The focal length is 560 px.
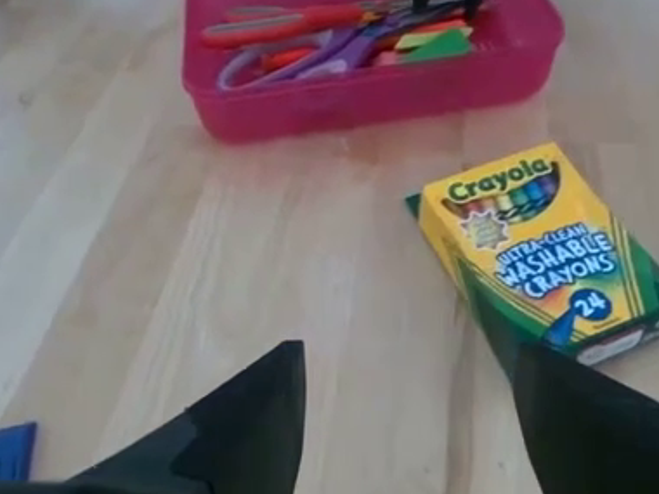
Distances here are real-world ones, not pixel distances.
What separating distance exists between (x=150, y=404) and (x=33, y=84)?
0.264m

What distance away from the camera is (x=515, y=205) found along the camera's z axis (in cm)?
24.9

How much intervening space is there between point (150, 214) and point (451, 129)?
0.174 m

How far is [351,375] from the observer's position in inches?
9.26

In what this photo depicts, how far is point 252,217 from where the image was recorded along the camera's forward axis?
0.297 metres

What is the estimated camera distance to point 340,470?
0.211m

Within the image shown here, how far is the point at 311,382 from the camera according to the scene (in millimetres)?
236

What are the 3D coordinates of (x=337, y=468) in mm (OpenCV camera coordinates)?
(3, 85, 212)

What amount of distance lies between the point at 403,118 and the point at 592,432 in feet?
0.900

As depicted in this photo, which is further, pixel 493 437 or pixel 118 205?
pixel 118 205

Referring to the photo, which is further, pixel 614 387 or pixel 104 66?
pixel 104 66

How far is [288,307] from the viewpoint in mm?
260

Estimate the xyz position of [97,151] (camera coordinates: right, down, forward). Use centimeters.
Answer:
(-13.6, -5.6, 34.2)

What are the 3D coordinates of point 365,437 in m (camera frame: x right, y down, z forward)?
(0.014, 0.075, 0.218)

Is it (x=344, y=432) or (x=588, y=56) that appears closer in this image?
(x=344, y=432)

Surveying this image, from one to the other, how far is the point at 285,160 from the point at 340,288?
94mm

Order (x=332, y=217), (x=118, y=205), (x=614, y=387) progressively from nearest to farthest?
(x=614, y=387)
(x=332, y=217)
(x=118, y=205)

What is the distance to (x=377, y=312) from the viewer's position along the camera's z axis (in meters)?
0.253

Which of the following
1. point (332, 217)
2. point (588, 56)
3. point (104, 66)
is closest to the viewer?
point (332, 217)

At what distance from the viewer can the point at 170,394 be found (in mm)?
239

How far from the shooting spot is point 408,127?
0.327 meters

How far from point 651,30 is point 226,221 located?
0.997ft

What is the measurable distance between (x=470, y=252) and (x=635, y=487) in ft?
0.576
